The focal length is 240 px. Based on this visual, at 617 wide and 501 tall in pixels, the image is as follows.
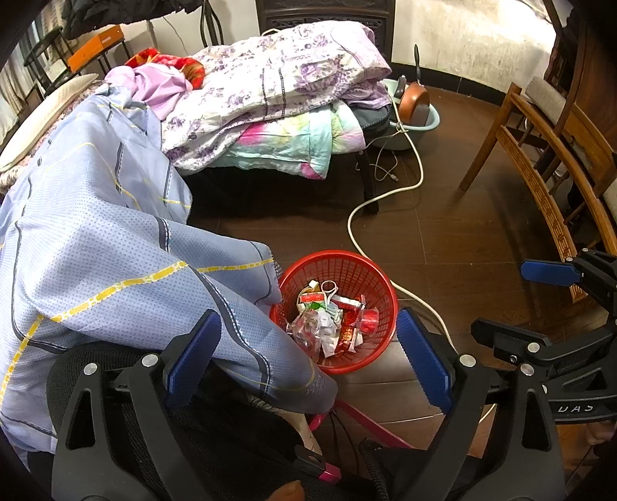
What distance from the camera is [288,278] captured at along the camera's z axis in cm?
40.4

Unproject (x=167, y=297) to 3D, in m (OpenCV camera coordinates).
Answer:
(-0.081, 0.029, 0.116)

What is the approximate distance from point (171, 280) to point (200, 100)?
0.438 m

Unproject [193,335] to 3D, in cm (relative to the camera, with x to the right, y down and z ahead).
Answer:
(-4.6, 3.5, 8.0)

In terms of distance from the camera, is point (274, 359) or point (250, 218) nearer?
point (274, 359)

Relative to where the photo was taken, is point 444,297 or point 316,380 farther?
point 444,297

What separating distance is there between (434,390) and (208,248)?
0.577ft

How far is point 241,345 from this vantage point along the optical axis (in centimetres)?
15.3

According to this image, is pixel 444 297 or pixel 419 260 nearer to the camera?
pixel 444 297

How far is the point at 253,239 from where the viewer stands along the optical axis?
0.645 meters

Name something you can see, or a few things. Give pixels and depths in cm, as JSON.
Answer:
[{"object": "basket", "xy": [346, 269], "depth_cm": 44.9}, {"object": "sheet", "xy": [116, 247], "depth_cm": 9.3}]

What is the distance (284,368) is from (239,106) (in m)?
0.403

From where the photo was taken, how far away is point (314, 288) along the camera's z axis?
46.6 centimetres

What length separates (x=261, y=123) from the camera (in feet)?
1.306

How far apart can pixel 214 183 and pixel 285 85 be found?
0.345m

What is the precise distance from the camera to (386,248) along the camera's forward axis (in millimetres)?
613

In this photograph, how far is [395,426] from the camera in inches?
16.22

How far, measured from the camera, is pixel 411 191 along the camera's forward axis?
70.0cm
